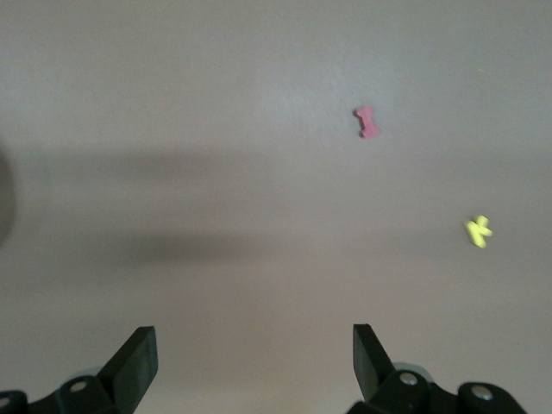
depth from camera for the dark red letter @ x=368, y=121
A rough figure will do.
342 mm

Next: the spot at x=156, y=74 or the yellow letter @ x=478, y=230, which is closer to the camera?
the spot at x=156, y=74

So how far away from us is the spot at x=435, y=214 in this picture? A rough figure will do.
375 mm

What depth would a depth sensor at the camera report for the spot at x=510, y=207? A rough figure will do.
379 mm

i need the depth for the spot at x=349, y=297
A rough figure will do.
392 mm

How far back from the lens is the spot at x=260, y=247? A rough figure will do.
370 mm

